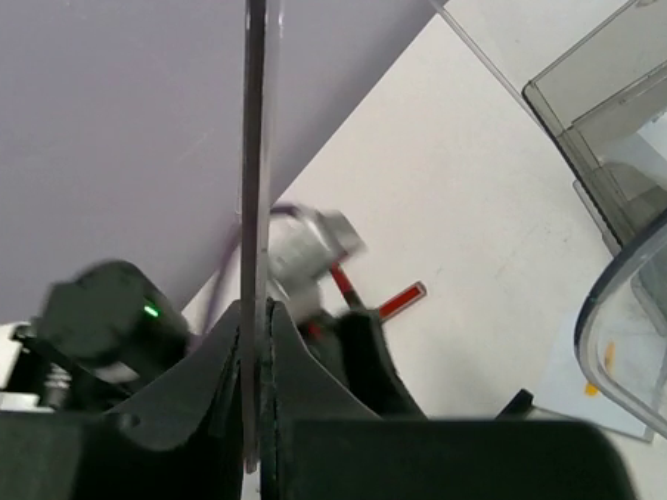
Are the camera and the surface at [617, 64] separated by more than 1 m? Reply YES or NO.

NO.

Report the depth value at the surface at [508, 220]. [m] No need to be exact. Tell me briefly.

0.53 m or so.

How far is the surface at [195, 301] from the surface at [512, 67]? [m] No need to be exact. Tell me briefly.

Best guess: 0.54 m.

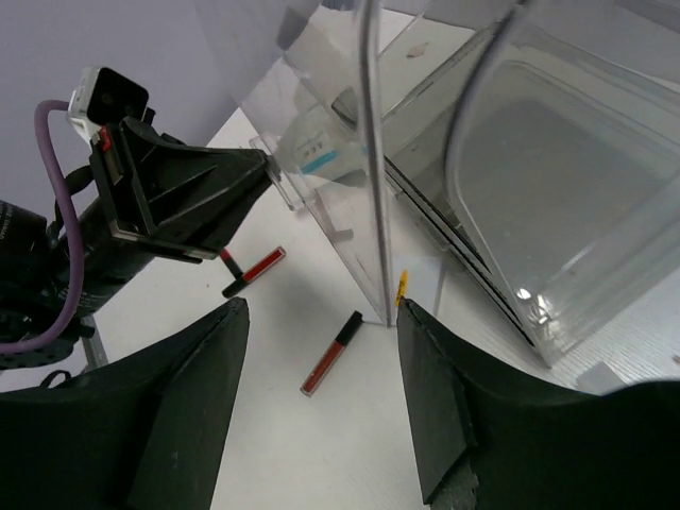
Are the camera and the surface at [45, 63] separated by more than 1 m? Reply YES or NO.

NO.

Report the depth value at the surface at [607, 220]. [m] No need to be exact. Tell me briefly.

0.36 m or so.

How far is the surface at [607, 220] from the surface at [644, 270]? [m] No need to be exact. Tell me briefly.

Best guess: 0.05 m.

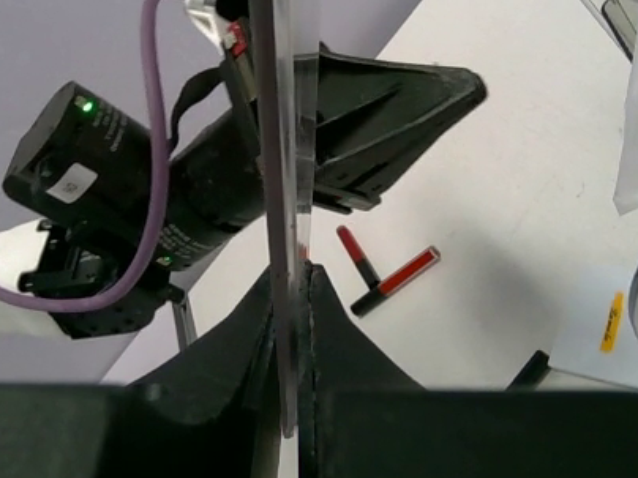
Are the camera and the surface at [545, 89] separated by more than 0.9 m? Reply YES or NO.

NO.

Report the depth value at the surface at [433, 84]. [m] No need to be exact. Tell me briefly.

0.27 m or so.

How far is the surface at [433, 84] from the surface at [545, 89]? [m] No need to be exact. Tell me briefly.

Best guess: 0.33 m.

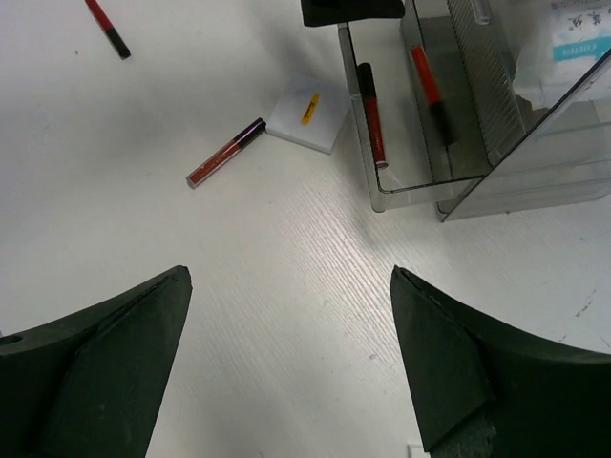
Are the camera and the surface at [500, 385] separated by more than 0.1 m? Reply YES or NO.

NO.

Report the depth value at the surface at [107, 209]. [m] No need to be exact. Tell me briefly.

0.40 m or so.

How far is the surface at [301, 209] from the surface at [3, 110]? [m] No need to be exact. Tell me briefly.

Best guess: 0.38 m.

